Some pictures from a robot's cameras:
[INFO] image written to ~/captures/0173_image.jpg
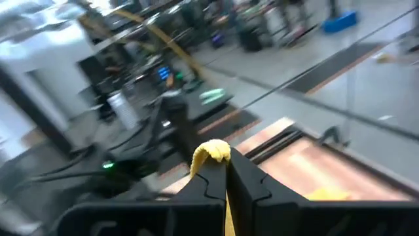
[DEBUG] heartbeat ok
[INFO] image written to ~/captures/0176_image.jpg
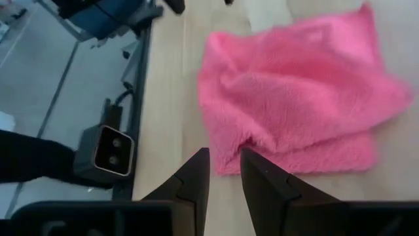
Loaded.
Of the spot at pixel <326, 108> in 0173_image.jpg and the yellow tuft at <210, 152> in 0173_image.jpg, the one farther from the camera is the spot at pixel <326, 108> in 0173_image.jpg.
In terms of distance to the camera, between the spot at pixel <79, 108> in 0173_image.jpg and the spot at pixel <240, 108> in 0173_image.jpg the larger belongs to the spot at pixel <79, 108> in 0173_image.jpg.
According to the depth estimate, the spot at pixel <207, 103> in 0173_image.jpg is 1.19 m from the camera.
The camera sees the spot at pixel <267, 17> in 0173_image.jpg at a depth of 4.17 m.
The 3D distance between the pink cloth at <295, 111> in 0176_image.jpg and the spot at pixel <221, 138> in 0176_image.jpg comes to 0.06 m.
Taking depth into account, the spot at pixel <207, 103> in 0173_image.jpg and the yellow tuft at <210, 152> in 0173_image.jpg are 1.10 m apart.
